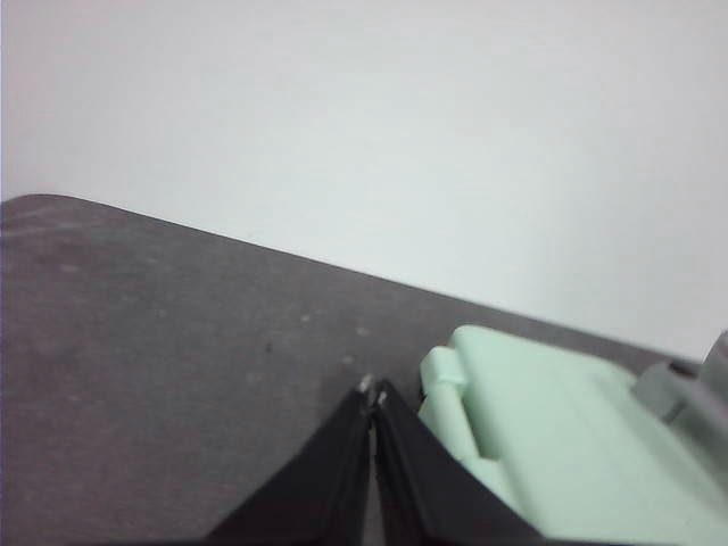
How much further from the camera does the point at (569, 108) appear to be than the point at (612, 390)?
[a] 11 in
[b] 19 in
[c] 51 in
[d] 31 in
[a] 11 in
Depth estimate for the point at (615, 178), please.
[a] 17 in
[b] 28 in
[b] 28 in
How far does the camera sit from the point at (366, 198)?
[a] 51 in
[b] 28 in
[b] 28 in
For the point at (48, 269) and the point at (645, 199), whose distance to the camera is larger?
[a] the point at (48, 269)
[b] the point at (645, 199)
[b] the point at (645, 199)
